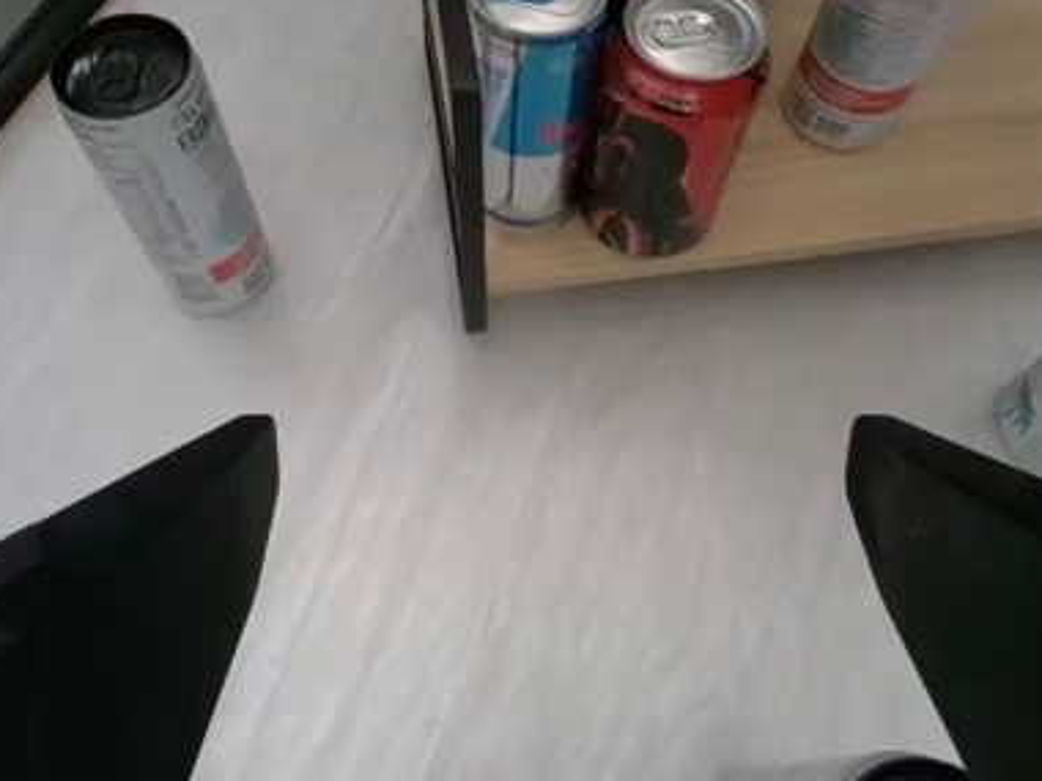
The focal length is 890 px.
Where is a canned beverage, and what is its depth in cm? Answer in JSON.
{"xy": [127, 72], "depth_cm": 33.7}
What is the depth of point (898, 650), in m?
0.379
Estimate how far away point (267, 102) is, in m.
0.532
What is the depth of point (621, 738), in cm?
36.3
